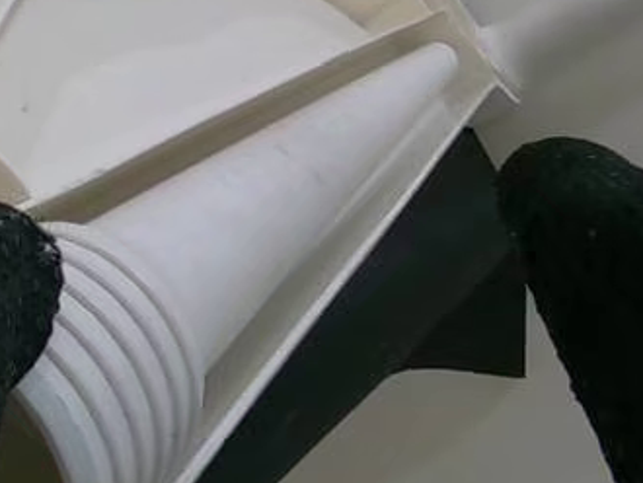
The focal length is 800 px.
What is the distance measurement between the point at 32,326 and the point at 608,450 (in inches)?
2.44

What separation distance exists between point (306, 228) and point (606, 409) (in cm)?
9.1

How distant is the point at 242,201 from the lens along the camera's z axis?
0.15 m

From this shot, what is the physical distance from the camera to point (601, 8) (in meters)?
0.46

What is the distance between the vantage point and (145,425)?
0.320ft

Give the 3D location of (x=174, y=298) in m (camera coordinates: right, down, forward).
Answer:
(-0.021, 0.008, 0.110)

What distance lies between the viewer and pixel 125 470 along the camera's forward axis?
94mm

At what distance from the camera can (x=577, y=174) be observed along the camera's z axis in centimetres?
9.1

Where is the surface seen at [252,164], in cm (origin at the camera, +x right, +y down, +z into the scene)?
(-1.4, -1.6, 15.8)

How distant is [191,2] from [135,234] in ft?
0.47

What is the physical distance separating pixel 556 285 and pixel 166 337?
1.90 inches

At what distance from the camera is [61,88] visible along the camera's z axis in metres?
0.17

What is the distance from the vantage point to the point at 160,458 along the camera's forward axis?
0.10 meters

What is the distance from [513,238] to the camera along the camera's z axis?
0.331 ft

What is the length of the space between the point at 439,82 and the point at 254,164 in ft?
0.71

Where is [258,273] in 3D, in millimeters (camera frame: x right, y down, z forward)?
(-12, 5, 143)

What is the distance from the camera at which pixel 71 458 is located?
0.09m
